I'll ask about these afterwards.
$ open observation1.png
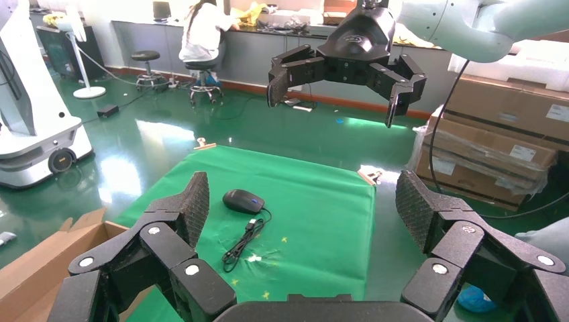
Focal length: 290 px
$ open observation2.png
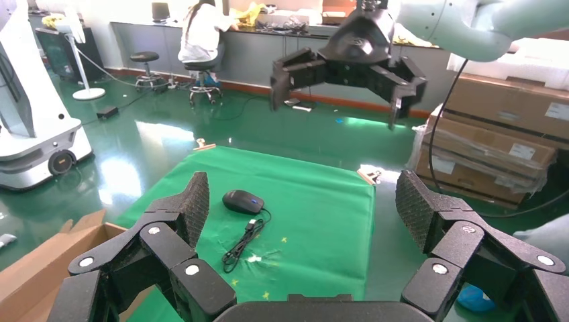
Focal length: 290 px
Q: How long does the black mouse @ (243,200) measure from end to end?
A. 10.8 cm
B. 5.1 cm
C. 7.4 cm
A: A.
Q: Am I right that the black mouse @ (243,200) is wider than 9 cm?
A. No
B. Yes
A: A.
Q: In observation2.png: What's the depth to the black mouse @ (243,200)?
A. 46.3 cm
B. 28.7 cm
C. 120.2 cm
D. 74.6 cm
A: D.
